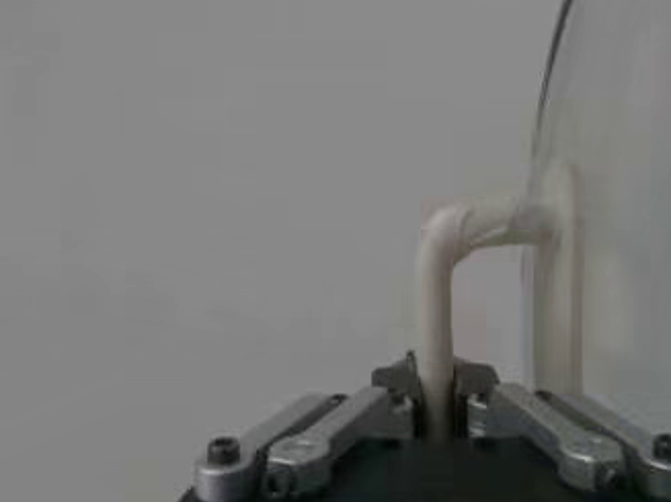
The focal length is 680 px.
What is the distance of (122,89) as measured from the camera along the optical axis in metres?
0.495

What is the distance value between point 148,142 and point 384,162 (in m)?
0.173

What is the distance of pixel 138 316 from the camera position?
520mm

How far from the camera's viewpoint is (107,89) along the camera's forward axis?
495 mm

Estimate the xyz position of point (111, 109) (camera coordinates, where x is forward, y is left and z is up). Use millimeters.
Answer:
(498, 161, 103)

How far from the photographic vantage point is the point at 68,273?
516 mm

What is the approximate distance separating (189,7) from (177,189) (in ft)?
0.432

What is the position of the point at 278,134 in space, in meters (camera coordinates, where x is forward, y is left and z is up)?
(0.500, 0.042, 0.086)

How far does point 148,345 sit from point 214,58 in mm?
218

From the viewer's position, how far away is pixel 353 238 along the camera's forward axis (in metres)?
0.511

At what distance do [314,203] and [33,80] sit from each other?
0.719ft

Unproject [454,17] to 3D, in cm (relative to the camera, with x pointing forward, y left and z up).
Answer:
(47.8, -8.7, 17.0)

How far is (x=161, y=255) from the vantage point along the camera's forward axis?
513 millimetres

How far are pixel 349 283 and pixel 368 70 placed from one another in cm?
15.9

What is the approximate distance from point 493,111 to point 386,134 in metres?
0.081

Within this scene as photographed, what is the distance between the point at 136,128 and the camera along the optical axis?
499mm

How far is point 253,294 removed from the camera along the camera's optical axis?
1.695 feet

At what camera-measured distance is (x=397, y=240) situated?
1.673 ft
